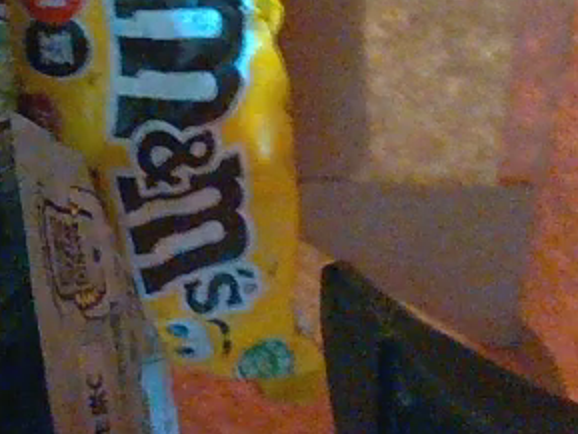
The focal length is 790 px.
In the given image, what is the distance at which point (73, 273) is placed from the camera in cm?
11.2

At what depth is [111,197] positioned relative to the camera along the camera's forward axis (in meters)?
0.132

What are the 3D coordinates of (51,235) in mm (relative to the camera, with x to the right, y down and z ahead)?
(-34, 3, 108)

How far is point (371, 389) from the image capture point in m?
0.098

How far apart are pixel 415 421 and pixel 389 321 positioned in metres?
0.030

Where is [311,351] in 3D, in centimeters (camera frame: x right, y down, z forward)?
(0.4, 2.8, 16.6)

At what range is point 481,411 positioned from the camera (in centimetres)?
8.1

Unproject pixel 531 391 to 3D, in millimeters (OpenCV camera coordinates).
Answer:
(26, 19, 90)

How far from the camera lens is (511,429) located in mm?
75

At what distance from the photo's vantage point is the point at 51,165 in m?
0.115

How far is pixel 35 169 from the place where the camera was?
4.34 inches

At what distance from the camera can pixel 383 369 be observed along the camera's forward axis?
9.6 cm

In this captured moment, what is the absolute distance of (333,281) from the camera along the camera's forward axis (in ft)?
0.436
